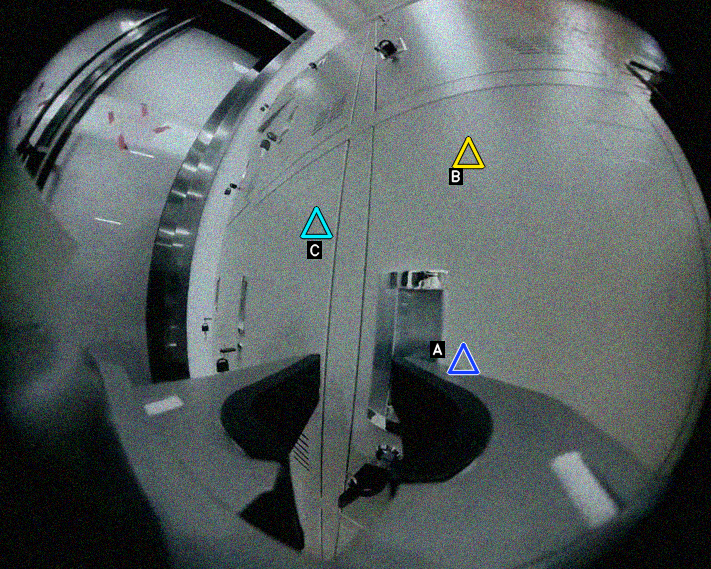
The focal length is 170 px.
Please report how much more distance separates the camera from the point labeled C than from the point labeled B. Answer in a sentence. From the viewpoint, the point labeled C is farther than the point labeled B by approximately 8.9 centimetres.
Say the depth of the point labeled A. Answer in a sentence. From the viewpoint of this photo, the point labeled A is 8.5 centimetres away.
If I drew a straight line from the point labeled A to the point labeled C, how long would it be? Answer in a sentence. The distance of the point labeled A from the point labeled C is about 18.4 centimetres.
